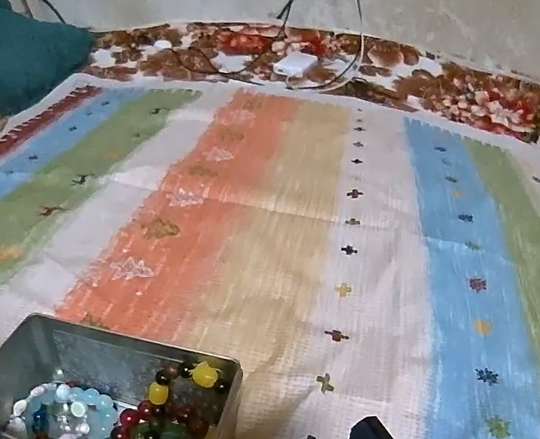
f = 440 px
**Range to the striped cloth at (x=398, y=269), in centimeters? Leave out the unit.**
42.1

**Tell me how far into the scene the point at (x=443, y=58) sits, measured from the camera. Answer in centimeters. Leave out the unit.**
102.3

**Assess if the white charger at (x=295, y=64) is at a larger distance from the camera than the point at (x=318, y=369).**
Yes

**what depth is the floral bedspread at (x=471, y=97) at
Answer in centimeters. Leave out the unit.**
91.5

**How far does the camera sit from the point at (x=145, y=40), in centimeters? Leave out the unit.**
110.2

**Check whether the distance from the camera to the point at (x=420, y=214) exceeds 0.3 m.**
Yes

